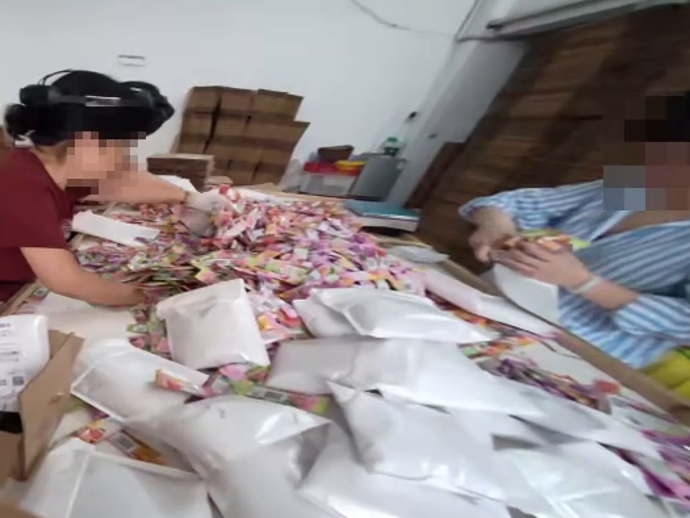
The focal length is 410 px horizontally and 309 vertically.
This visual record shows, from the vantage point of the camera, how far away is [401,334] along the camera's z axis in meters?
0.69

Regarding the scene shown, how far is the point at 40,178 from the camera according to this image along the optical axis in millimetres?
612

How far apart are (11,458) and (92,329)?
0.42 m

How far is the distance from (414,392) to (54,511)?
0.47 m

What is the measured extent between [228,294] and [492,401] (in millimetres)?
387

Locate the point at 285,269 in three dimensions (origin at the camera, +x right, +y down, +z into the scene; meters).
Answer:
(-0.109, 0.027, 1.012)

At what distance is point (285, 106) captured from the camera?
468.5 cm

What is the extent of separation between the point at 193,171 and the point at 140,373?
70.41 inches

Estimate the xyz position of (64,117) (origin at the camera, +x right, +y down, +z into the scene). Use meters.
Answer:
(-0.441, -0.355, 0.644)

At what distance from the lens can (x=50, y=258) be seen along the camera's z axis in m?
0.63

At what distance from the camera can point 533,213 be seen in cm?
153.7

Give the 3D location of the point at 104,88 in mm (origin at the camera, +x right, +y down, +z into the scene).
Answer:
(-375, -417, 677)

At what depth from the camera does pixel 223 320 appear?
694 mm

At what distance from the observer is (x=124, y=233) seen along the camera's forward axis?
125.4cm

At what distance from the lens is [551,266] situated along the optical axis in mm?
1203

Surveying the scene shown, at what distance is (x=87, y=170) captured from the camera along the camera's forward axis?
736 mm
